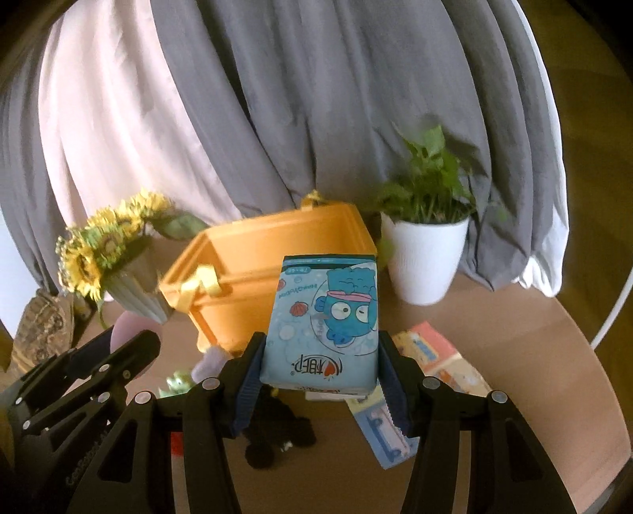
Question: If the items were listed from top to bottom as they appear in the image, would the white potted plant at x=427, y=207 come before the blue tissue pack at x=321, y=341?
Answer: Yes

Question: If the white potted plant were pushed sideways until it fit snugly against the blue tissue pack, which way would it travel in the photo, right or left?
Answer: Left

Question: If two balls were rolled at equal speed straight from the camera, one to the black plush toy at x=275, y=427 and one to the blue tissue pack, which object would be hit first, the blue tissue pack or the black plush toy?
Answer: The blue tissue pack

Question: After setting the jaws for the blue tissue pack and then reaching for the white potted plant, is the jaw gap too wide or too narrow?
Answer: Too narrow

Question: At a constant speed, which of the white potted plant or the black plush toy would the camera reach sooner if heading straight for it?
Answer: The black plush toy

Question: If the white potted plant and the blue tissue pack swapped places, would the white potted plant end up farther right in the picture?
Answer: No

